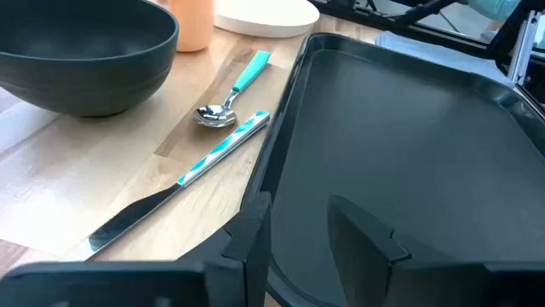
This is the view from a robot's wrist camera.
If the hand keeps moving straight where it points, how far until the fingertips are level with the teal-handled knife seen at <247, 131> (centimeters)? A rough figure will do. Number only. 15
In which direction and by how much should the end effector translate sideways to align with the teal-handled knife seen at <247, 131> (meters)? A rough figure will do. left by 0.04
